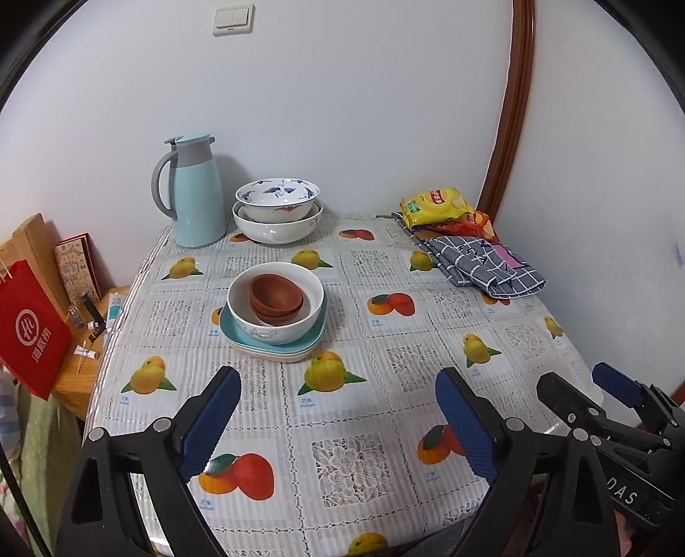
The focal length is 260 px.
Q1. Can you measure the surface at (332, 316) to the white bowl at (275, 315)? A rough figure will do.
A1. Approximately 110 millimetres.

Q2. What distance separates the surface at (252, 167) from the surface at (429, 208)? A rough figure will do.
A2. Approximately 447 millimetres.

Q3. For this image, is the camera closer to the white bowl at (275, 315) or not, when compared with the surface at (332, 316)? Answer yes or no.
A3. Yes.

Q4. i need the depth for the surface at (429, 208)
A rough figure will do.
A4. Approximately 605 millimetres.

Q5. What distance is the surface at (428, 140) from the camera at? A rough figure will do.
A5. Approximately 608 millimetres.

Q6. Which lies at a shorter distance from the camera: the surface at (225, 387) or the surface at (124, 291)?
A6. The surface at (225, 387).

Q7. Find the distance between the surface at (421, 141) and the camera. A rough figure will do.
A7. Approximately 606 millimetres.

Q8. How far away from the viewer does the surface at (252, 167) sit? A rough figure will do.
A8. Approximately 559 millimetres.

